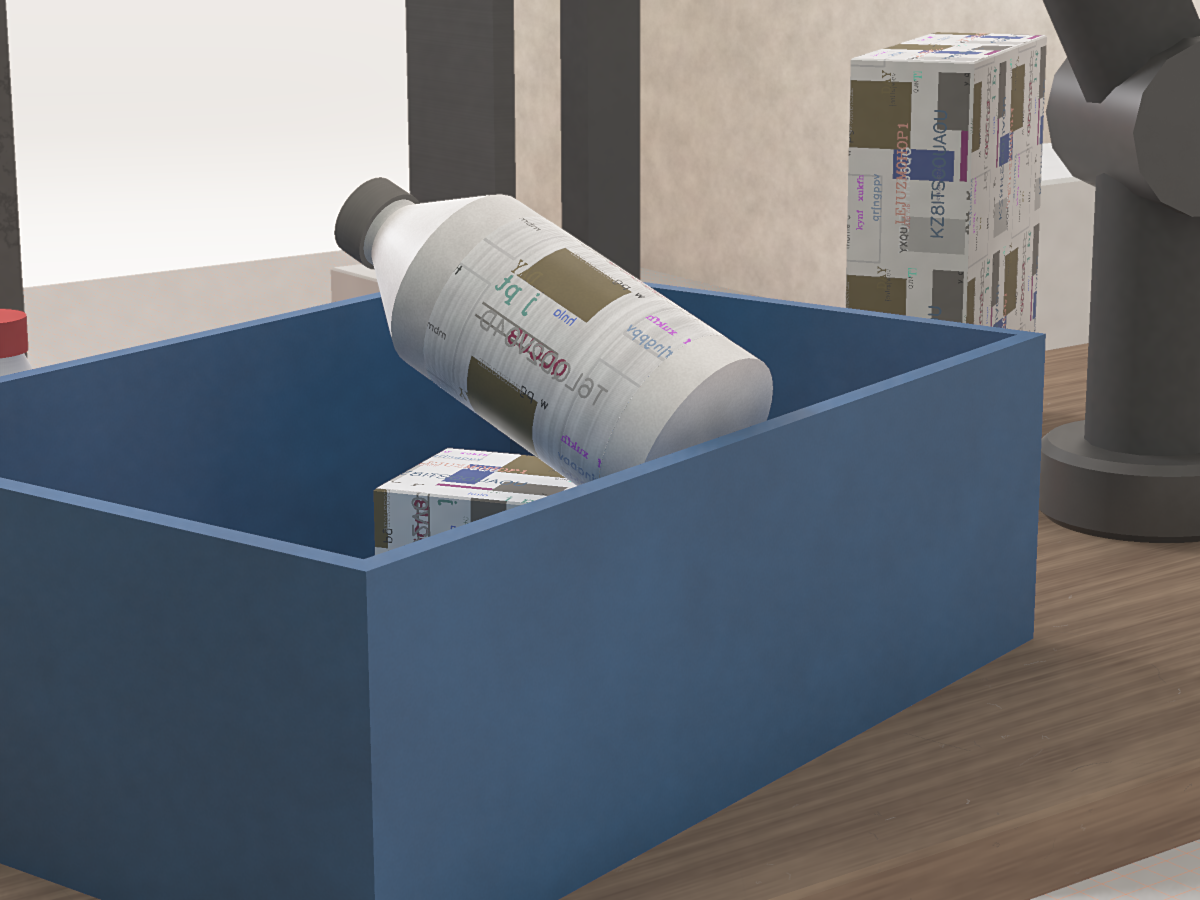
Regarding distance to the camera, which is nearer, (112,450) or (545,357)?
(545,357)

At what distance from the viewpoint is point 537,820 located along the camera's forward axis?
723 mm

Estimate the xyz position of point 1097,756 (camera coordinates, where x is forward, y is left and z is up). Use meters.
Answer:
(0.849, -0.168, -0.103)

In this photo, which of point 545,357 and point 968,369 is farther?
point 968,369

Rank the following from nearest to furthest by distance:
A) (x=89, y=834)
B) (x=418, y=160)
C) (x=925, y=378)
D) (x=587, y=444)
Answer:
(x=89, y=834) → (x=587, y=444) → (x=925, y=378) → (x=418, y=160)

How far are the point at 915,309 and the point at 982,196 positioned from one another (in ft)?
0.205

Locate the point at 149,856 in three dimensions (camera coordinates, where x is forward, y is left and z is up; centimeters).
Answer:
(72.1, 12.9, -11.7)

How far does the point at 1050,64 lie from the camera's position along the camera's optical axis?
474.0 centimetres

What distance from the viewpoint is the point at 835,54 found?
5.246 m

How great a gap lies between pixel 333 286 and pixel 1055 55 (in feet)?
4.703

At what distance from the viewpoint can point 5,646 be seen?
2.435 feet

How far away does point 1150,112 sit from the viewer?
1.050 m

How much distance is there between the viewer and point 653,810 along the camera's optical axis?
2.532ft

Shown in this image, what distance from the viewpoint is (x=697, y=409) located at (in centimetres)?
79.8

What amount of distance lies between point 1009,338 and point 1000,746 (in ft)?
0.531

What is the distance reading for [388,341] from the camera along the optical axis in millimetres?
1026

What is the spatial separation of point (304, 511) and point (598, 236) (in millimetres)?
1926

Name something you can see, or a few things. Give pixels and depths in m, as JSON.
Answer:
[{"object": "box", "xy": [947, 178], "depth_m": 1.170}]
